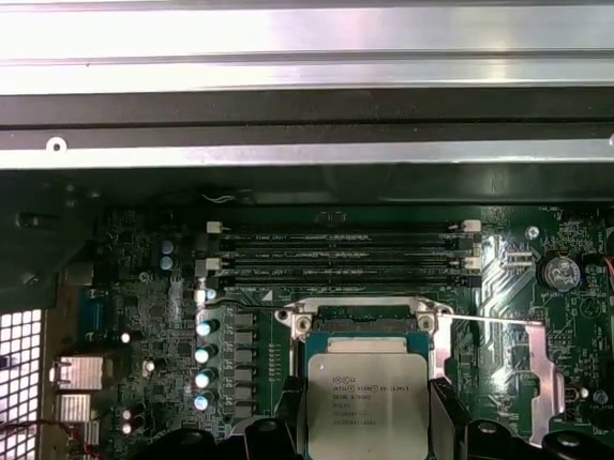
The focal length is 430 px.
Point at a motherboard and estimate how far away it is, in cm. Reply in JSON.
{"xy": [204, 293], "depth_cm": 24.6}
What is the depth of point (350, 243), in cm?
24.8
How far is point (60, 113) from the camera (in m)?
0.103
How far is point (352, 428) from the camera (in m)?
0.147
